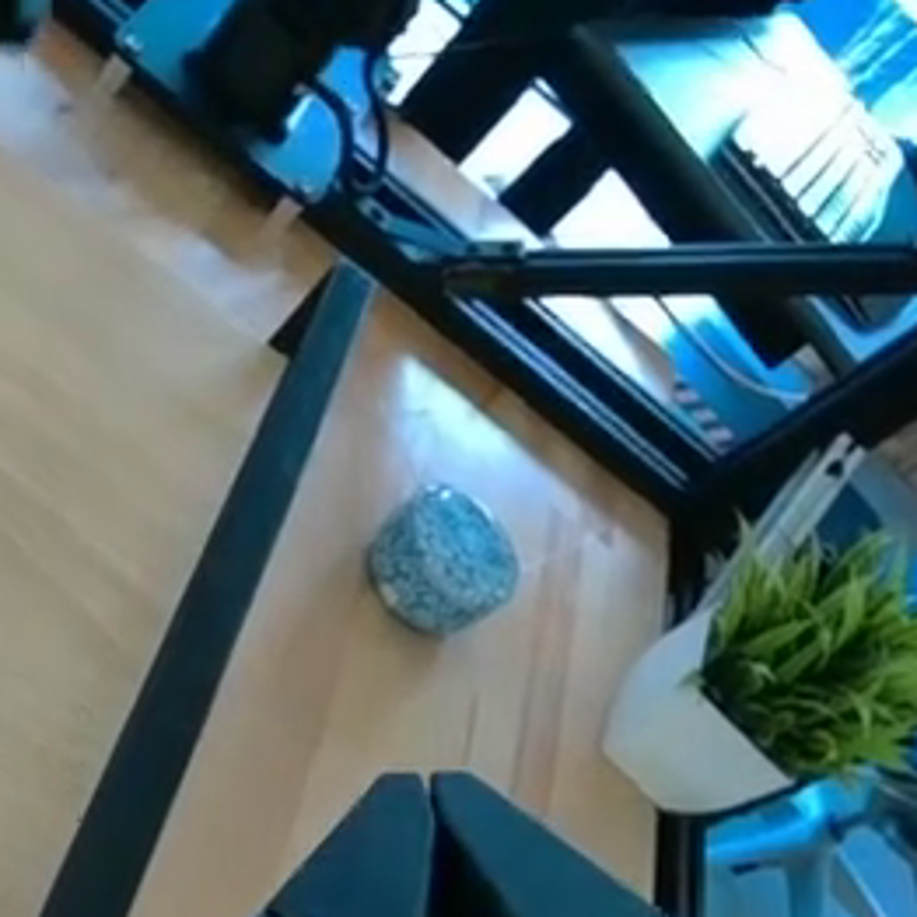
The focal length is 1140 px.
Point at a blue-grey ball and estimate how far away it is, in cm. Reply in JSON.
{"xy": [439, 554], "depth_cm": 48.1}
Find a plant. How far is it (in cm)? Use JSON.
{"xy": [831, 677], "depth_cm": 46.4}
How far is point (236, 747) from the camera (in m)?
0.416
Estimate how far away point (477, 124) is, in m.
0.935
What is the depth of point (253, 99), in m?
0.578
